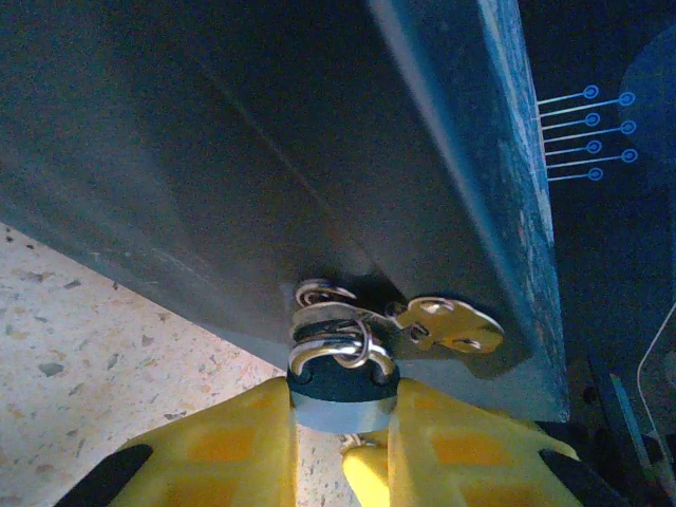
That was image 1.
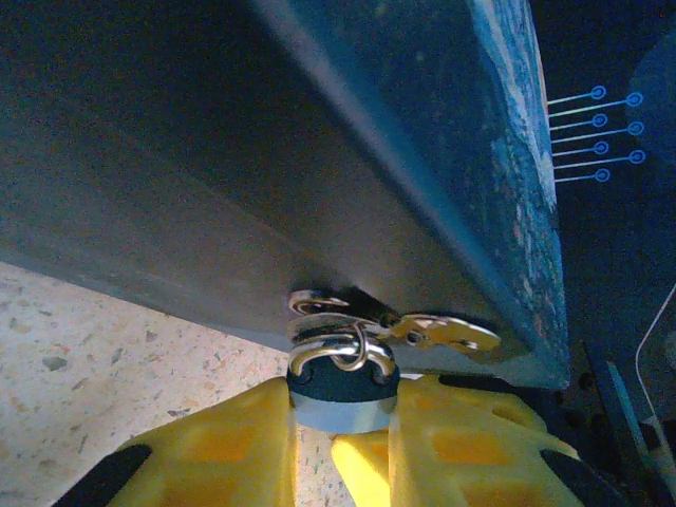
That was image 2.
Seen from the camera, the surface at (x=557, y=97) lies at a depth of 57.1 cm.
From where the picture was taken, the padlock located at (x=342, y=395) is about 8.2 cm away.
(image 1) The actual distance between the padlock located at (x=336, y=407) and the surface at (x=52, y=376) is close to 5.9 cm.
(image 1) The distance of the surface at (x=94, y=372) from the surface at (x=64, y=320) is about 1.4 cm.
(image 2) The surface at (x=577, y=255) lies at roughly 57.4 cm from the camera.
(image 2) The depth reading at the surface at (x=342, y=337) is 8.0 cm.
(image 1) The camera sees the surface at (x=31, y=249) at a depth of 8.2 cm.
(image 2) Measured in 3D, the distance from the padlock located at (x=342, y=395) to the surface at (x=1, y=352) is 6.5 cm.
